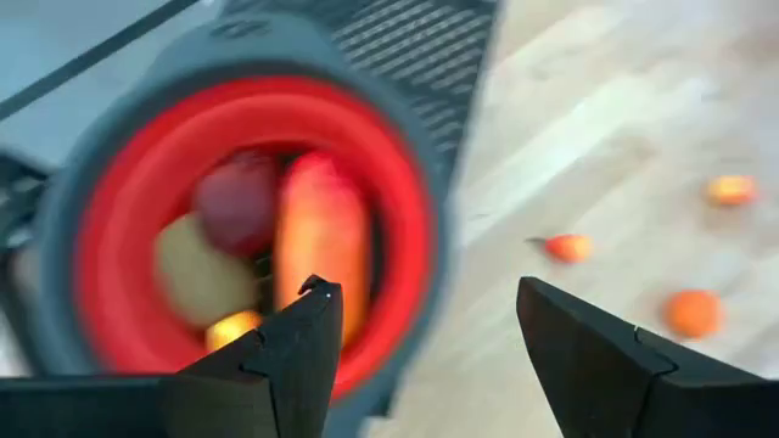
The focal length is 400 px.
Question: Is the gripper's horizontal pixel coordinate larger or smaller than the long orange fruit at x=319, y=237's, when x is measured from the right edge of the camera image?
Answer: smaller

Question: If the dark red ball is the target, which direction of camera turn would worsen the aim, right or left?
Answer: right

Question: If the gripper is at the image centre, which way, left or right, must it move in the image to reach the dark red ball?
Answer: left

